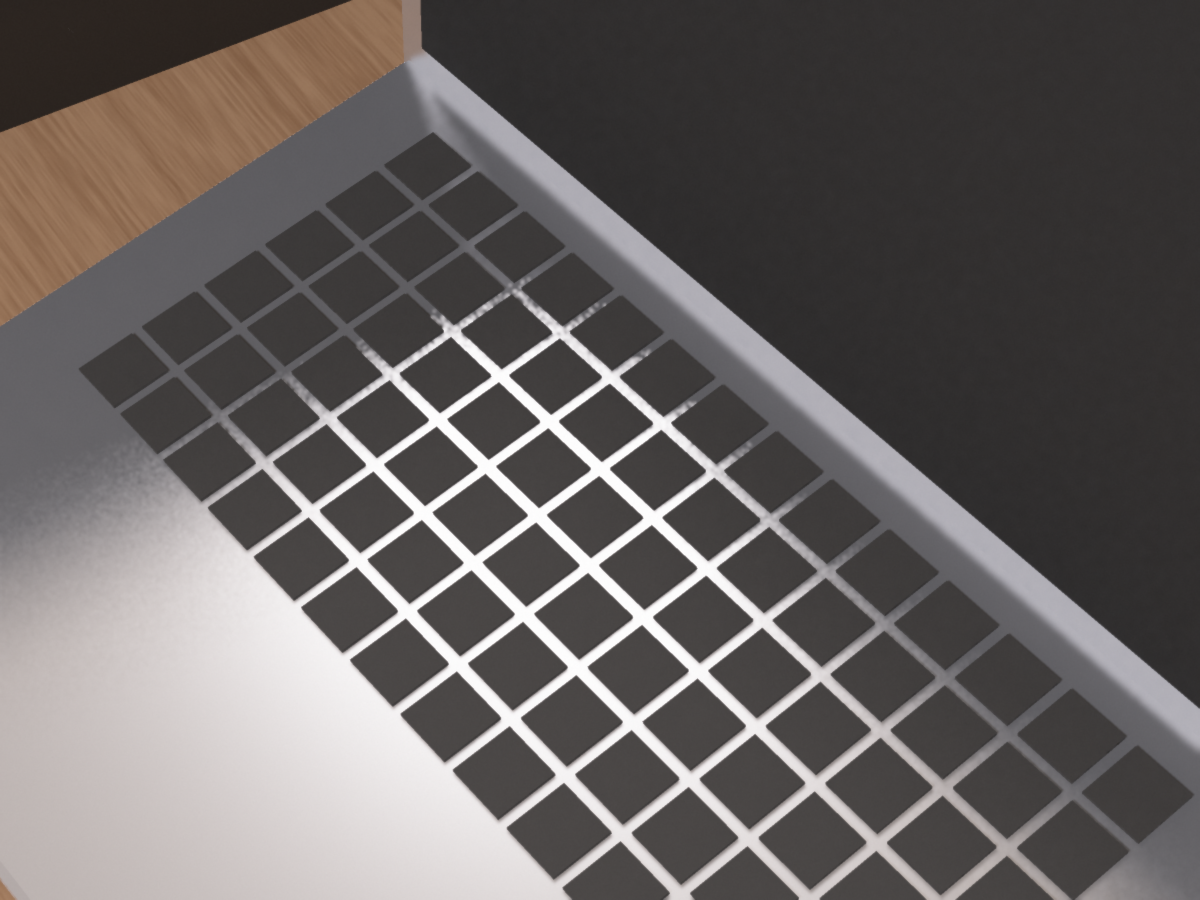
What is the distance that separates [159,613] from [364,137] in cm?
14.9

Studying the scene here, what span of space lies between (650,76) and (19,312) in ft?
0.60

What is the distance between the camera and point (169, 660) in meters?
0.59

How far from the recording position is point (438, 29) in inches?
26.27

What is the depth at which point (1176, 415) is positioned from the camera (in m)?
0.50

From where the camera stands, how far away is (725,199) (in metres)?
0.60

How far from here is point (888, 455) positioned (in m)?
0.59

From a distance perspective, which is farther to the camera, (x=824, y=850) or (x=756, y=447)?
(x=756, y=447)

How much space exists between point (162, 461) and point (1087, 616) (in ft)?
0.72

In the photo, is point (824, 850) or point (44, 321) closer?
point (824, 850)

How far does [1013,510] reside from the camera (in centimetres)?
56.3

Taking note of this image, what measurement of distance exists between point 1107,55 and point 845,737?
163 millimetres

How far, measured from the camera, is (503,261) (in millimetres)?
644

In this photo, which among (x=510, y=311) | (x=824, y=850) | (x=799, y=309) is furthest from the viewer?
(x=510, y=311)

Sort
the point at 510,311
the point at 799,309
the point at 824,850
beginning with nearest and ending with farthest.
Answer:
1. the point at 824,850
2. the point at 799,309
3. the point at 510,311

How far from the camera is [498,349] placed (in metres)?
0.63

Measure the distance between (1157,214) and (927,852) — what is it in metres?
0.14

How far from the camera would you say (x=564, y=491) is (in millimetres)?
602

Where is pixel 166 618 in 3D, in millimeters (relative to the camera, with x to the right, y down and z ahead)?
(-99, 39, 593)

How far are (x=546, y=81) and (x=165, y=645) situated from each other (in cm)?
16.7

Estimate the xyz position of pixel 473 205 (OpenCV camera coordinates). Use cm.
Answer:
(-3.2, -6.2, 65.6)

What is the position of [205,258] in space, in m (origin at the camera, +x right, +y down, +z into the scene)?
(-0.100, -0.048, 0.656)

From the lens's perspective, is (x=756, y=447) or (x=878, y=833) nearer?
(x=878, y=833)
